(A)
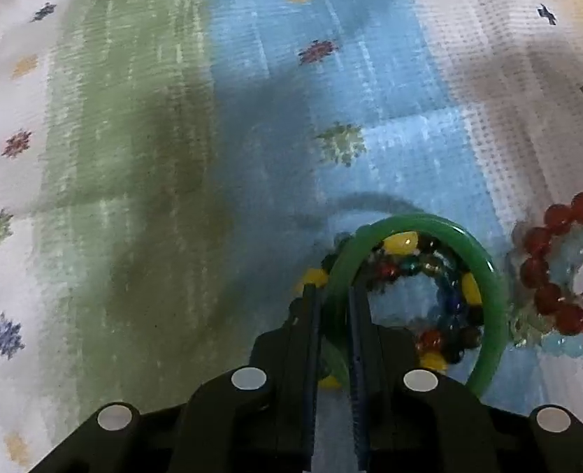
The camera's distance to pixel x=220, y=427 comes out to 0.067 metres.
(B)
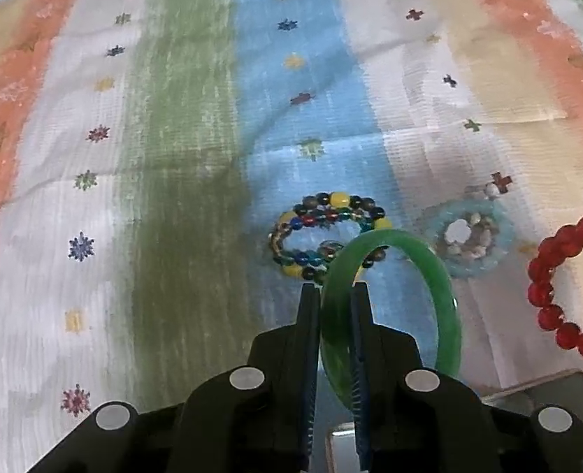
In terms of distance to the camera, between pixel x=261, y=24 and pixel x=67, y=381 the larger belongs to pixel x=261, y=24.
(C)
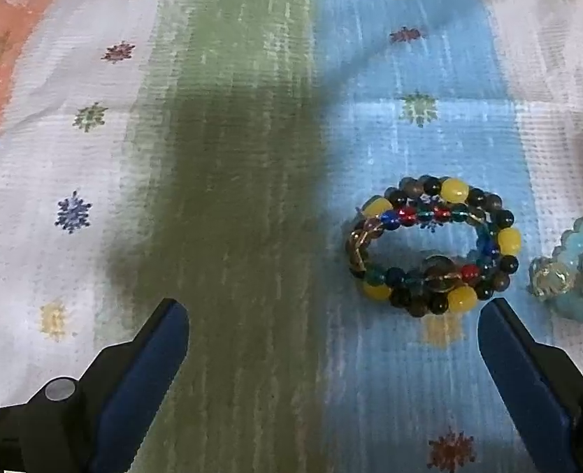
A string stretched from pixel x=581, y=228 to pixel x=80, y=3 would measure 0.376 metres.
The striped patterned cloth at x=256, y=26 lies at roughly 0.249 metres from the camera.
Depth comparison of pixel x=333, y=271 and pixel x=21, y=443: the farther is pixel x=333, y=271.
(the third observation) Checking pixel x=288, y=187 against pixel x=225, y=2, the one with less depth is pixel x=288, y=187.
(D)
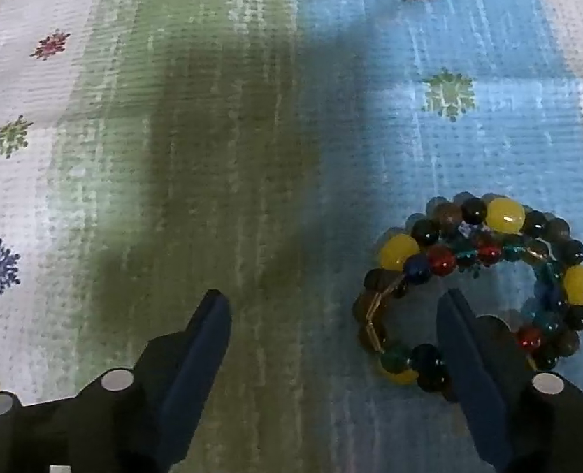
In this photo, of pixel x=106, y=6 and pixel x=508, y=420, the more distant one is pixel x=106, y=6.
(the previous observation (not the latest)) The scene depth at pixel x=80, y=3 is 0.271 metres.
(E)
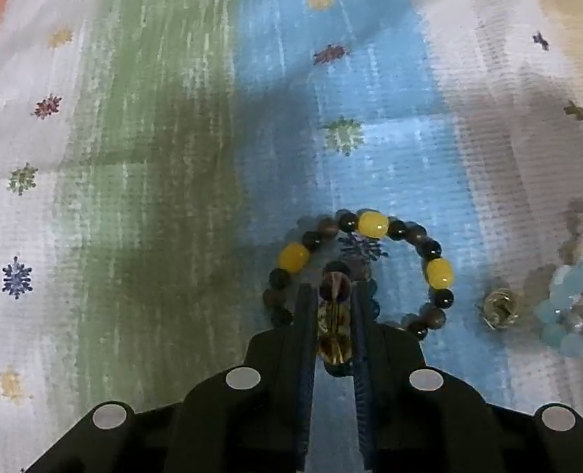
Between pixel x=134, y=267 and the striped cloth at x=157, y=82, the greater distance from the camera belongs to the striped cloth at x=157, y=82.
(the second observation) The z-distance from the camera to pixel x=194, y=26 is 0.417 metres.
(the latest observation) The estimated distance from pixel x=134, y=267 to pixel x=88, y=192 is 0.054 metres.
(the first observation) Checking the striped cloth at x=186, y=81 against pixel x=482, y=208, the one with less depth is pixel x=482, y=208.
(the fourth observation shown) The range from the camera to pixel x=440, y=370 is 0.125 metres.
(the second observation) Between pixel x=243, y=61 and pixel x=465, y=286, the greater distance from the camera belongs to pixel x=243, y=61.
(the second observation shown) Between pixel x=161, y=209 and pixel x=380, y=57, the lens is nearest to pixel x=161, y=209.
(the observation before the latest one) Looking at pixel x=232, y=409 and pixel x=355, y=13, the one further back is pixel x=355, y=13.
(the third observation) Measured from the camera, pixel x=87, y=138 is 0.226 metres away.
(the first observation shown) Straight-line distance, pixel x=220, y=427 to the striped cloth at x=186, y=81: 0.192 metres.
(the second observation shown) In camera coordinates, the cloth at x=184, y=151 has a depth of 0.343 metres.
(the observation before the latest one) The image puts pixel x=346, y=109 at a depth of 0.155 metres.
